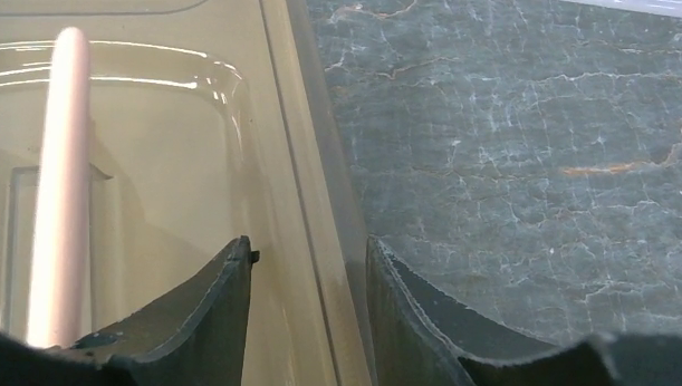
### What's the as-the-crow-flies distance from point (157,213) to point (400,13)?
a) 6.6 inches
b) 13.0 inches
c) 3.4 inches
b)

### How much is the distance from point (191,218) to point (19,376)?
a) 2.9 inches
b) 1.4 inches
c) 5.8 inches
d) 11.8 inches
c)

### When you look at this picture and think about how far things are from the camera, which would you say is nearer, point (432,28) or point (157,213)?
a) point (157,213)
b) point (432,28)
a)

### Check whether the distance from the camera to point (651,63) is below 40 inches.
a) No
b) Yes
b)

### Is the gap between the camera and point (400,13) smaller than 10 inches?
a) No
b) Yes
a)

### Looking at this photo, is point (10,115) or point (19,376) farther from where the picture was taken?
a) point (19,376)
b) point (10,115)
b)

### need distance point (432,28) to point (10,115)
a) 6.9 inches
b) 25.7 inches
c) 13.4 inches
c)

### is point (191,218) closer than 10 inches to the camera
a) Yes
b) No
a)

